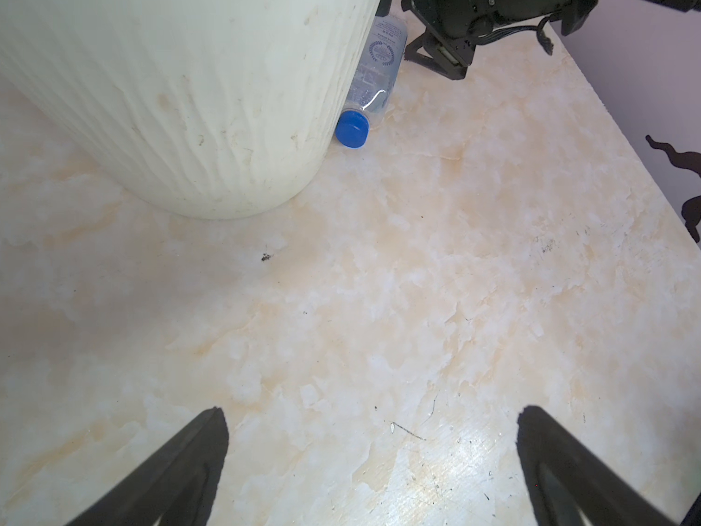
**Question:** The spot at (372, 187) — depth? Use centimeters.
**Answer:** 33.2

**Question:** i need the depth for the spot at (558, 162)
Use centimeters.
**Answer:** 40.7

**Question:** Estimate the distance between the camera and the spot at (558, 143). Use centimeters.
**Answer:** 41.8

**Question:** Is the spot at (198, 427) nearer the camera than the spot at (189, 205), or is it the reverse?
**Answer:** spot at (198, 427)

**Question:** Estimate the camera's range to the spot at (246, 345). Use centimeters.
**Answer:** 26.7

**Question:** what depth is the spot at (481, 369) at
Use centimeters.
**Answer:** 30.6

**Question:** Tell me the distance between the spot at (189, 205) and the spot at (246, 345). Use centimeters.
**Answer:** 11.6

